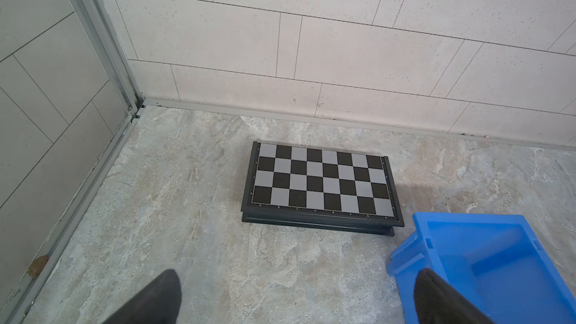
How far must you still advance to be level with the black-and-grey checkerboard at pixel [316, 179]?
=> ~260 millimeters
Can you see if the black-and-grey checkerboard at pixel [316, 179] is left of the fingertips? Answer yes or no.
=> no
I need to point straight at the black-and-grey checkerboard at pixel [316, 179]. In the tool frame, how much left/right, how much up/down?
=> right: 26 millimeters / down: 153 millimeters
